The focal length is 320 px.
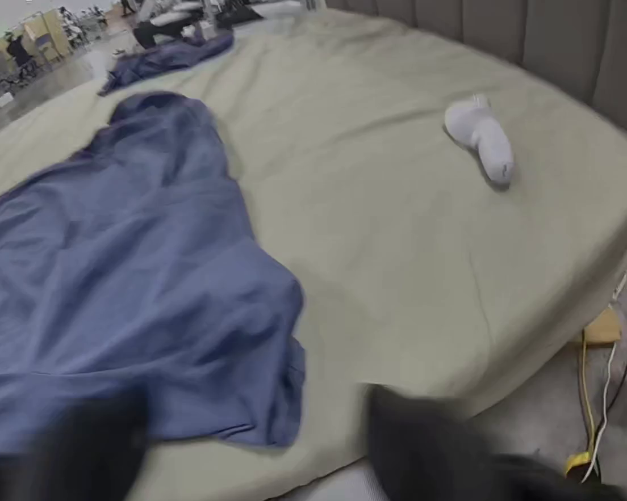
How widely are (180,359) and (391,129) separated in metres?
0.319

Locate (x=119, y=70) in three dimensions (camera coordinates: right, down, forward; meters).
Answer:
(-0.464, -0.462, 0.623)

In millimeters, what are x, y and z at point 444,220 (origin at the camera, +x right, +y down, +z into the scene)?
(108, -24, 252)

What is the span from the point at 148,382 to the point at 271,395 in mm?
71

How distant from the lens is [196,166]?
30.8 centimetres

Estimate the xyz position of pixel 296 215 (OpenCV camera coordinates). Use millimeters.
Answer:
(-14, -29, 267)

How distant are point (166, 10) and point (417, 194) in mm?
4509

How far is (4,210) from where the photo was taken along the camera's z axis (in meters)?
0.310

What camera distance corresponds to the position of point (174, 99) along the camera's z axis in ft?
1.358

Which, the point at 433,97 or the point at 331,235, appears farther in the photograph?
the point at 433,97

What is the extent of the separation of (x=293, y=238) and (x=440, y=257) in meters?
0.112

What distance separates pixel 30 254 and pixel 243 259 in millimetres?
251

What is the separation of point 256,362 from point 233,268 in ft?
0.214

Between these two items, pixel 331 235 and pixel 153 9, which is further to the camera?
pixel 153 9

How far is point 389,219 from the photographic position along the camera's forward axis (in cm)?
25.6

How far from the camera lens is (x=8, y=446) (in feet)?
0.393

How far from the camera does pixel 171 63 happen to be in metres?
0.612

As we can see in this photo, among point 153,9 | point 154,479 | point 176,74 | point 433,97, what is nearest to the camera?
point 154,479

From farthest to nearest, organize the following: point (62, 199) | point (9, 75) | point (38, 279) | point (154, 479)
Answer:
point (9, 75) > point (62, 199) > point (38, 279) > point (154, 479)

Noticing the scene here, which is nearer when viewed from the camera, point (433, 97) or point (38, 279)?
point (38, 279)

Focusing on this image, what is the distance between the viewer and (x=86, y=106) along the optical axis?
57.1cm

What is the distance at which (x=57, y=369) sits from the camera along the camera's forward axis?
0.164 meters

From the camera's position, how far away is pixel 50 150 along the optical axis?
0.434 meters
